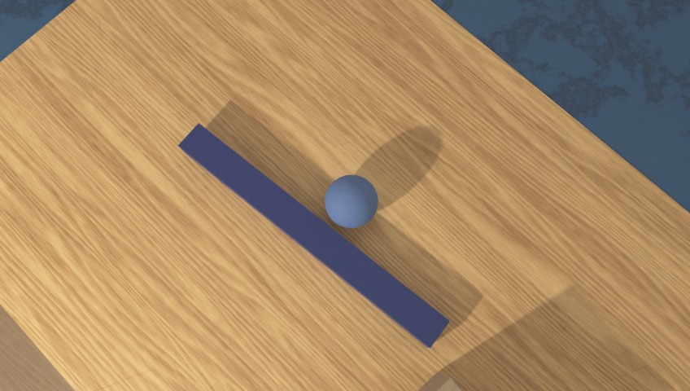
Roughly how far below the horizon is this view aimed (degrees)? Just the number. 76
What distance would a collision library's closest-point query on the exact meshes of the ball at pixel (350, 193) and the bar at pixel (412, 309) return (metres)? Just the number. 0.005
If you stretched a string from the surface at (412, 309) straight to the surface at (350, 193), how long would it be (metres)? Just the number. 0.102
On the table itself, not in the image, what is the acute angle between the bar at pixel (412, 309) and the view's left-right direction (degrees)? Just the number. 39
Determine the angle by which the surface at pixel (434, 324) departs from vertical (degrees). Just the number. 90
